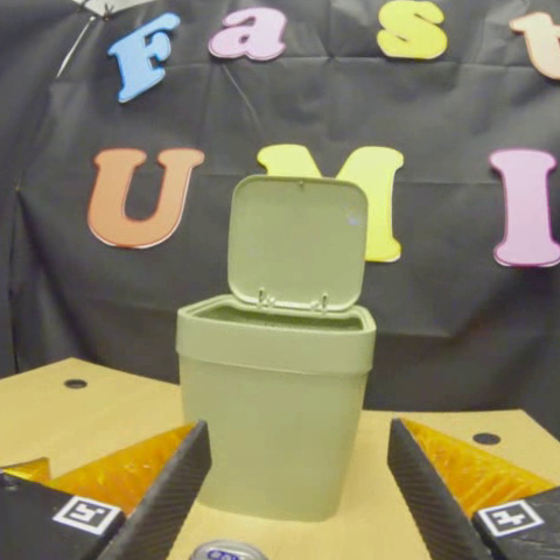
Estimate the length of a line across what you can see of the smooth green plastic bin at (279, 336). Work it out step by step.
True span ≈ 18.6 cm
Opposite edges: (176, 343), (373, 352)
Apparent span = √((373 − 176)² + (352 − 343)²) = 197 px
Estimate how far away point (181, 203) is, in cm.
89.4
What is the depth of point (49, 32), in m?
0.787
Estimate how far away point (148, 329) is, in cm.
86.5
